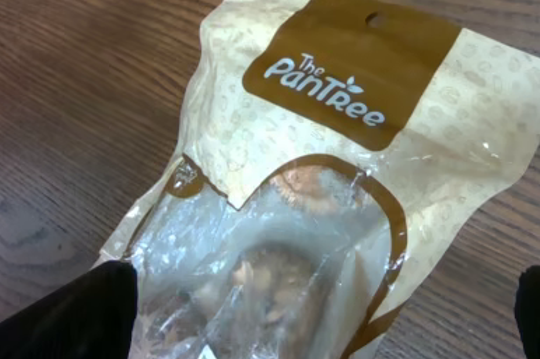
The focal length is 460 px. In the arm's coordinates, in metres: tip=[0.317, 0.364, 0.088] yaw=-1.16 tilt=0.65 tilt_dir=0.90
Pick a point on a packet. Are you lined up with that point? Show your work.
Packet: pixel (365, 115)
Going straight down, the gripper lands at: (400, 241)
Offset right in the image ≈ -0.010 m
Offset up in the image ≈ 0.047 m
Image right, in the arm's axes = (cos(yaw), sin(yaw)) = (cos(-1.16), sin(-1.16)) = (0.399, -0.917)
Image up, in the arm's axes = (-sin(yaw), cos(yaw)) = (0.917, 0.399)
Move = offset right × image right + offset up × image up = -0.010 × (0.399, -0.917) + 0.047 × (0.917, 0.399) = (0.039, 0.028) m
New position = tip + move = (0.317, 0.364) + (0.039, 0.028) = (0.356, 0.392) m
Length of the move = √(0.039² + 0.028²) = 0.048 m
Lined up (within 0.02 m)? 0.048 ≥ 0.02, so no
